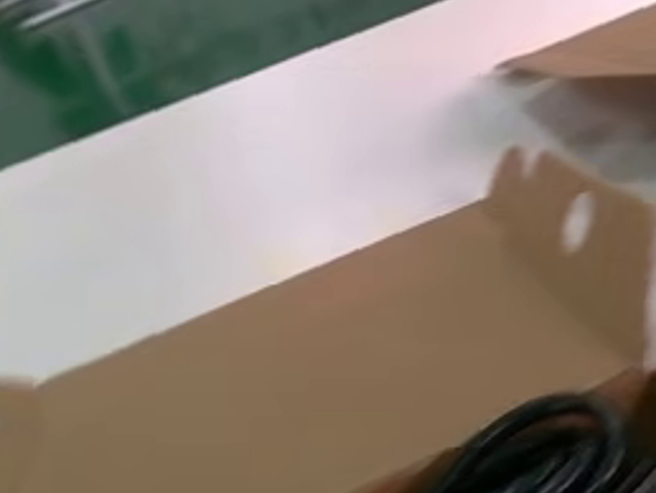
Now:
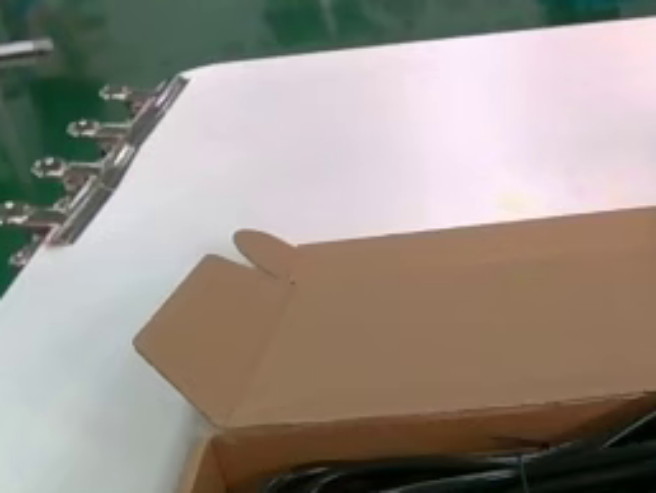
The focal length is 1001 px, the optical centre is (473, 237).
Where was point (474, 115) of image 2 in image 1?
[227, 173]
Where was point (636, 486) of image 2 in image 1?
out of view
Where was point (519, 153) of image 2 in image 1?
[281, 202]
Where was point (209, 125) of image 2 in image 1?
out of view
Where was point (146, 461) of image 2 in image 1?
out of view
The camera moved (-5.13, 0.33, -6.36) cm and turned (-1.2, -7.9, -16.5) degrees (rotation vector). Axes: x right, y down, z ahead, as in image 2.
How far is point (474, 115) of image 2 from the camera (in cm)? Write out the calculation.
Same point in image 1: (227, 173)
Lens distortion: small
Without the rotation = (227, 173) rotated by (1.2, 7.9, 16.5) degrees = (398, 107)
Parallax in x = 398 - 474 = -76 px
Pixels from centre = 398 - 473 = -75 px
Depth = (focal length * move right - pixels from centre * move ahead) / parallax = (1001 * (-5.13) - (-75) * (-6.36)) / (-76) = (-5135.13 - 477) / (-76) = -5612.13 / (-76) = 73.8 cm
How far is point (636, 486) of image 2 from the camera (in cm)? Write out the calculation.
Same point in image 1: out of view, so can't triangulate
Depth: about 34.5 cm
